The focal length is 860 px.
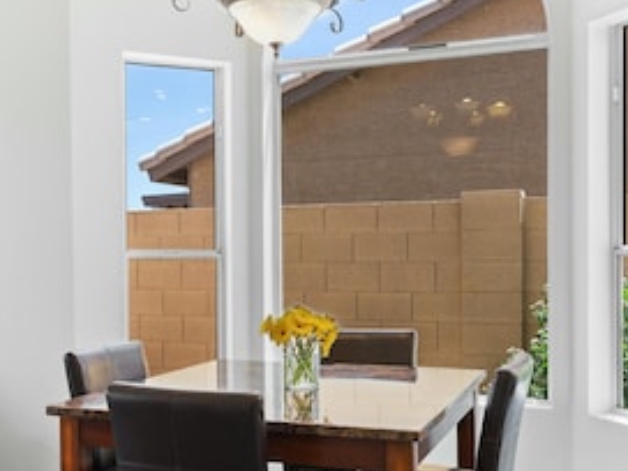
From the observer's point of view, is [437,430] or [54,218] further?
[54,218]

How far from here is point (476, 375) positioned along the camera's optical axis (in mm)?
2987

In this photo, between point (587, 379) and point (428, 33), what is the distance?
188 cm

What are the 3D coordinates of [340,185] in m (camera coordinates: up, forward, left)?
(0.26, 4.60, -0.14)

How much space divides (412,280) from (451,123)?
2.71 feet

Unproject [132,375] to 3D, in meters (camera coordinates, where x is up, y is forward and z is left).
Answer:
(-0.53, 3.27, 0.69)

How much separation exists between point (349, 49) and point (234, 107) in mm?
682

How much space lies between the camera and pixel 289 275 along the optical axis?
4.66 metres

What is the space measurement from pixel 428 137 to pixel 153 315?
171 centimetres

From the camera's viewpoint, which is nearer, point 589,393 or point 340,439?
point 340,439

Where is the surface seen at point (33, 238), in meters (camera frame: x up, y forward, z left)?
(-0.02, 4.32, 1.41)

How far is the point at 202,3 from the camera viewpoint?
4486 millimetres

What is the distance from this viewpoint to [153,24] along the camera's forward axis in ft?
14.5

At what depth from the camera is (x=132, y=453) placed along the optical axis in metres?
2.12

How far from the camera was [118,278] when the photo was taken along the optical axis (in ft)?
14.2

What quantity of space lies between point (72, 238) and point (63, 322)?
16.3 inches

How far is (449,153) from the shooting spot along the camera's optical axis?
440cm

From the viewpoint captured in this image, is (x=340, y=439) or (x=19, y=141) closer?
(x=340, y=439)

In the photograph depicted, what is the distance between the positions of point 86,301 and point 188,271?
0.58 metres

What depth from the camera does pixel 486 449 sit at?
2.35 m

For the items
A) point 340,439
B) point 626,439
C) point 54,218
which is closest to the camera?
point 340,439

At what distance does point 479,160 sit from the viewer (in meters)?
4.31

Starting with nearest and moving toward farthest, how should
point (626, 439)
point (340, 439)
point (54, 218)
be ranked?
point (340, 439)
point (626, 439)
point (54, 218)
